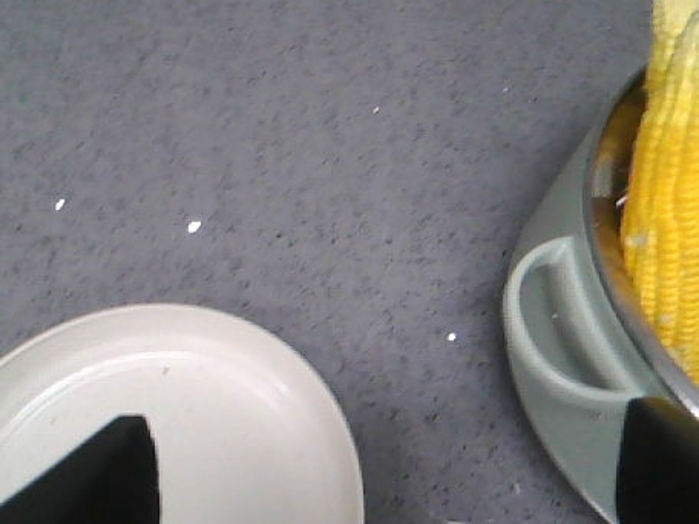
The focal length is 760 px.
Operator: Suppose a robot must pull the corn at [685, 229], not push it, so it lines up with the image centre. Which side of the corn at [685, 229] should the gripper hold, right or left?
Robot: left
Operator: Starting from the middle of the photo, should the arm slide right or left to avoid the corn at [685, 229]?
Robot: left
